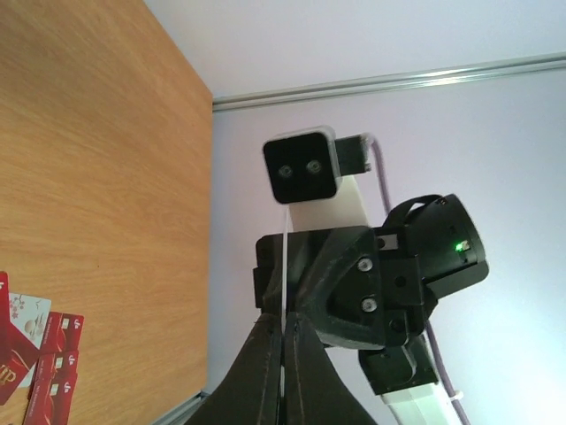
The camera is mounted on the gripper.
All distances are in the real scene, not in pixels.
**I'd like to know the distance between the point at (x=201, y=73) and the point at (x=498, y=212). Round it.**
~74 centimetres

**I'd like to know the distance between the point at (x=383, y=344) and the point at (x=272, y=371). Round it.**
~14 centimetres

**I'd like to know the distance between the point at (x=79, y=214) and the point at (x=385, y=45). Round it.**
~66 centimetres

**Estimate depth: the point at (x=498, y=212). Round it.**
~74 centimetres

